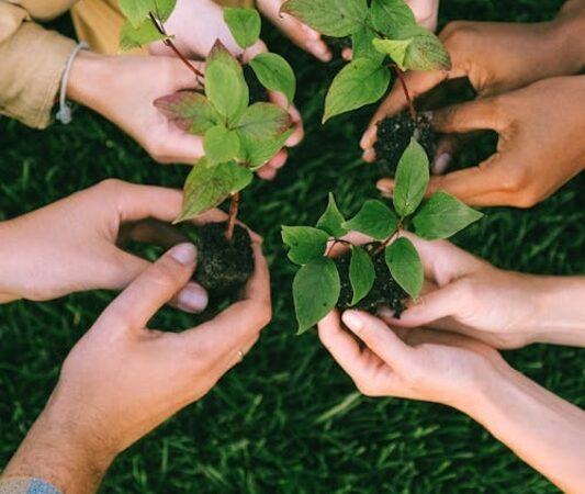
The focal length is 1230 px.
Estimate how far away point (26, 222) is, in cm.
92.6
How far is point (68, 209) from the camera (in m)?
0.923
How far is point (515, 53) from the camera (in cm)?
97.8
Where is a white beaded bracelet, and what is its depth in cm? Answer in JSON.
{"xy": [63, 91], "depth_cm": 98.0}
